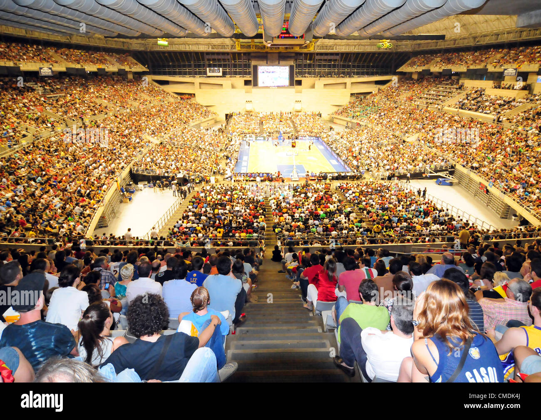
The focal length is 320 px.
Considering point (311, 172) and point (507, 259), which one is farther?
point (311, 172)

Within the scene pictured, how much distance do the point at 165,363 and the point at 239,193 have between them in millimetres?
18998

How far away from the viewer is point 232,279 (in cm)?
517

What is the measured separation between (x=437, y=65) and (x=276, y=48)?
24.0 metres

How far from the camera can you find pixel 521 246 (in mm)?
12523

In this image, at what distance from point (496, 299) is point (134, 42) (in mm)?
57796

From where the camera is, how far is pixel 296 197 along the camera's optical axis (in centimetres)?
2100

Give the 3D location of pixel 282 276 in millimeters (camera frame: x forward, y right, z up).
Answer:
(10820, 397, -2230)

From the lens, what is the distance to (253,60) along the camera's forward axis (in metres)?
55.0

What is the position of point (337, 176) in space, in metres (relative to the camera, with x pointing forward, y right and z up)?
(28.72, 5.94, 2.96)

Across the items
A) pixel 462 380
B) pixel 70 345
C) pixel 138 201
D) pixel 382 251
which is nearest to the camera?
pixel 462 380

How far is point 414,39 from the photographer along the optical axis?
49844 mm

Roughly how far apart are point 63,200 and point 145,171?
32.1 feet

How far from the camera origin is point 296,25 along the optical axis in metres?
24.7

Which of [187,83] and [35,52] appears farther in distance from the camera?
[187,83]

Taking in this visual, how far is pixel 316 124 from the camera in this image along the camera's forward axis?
4906cm

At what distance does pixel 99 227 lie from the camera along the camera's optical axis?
19125mm

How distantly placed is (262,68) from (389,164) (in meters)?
33.5

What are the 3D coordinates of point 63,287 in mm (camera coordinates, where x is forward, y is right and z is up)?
(4824, -3091, -1156)

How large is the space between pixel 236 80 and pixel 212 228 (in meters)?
45.8

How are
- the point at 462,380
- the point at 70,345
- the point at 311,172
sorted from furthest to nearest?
the point at 311,172 > the point at 70,345 > the point at 462,380

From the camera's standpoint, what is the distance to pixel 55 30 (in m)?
31.1

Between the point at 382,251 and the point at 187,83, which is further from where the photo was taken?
the point at 187,83
